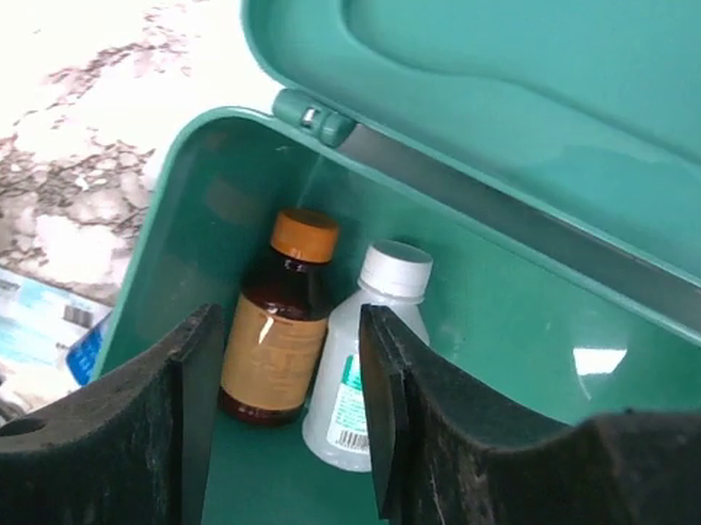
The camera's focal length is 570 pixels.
Name the horizontal side of the white bottle at (396,269), as seen in the picture, where the gripper is.
left
Which direction, right or left, would a robot push the brown bottle at (282,306) to get it to the white bottle at (396,269)?
right
Would the orange cap at (306,234) be too far away for the gripper fingertips to reach if they can move at most 8.2 inches in a straight line? Answer yes or no.
No.
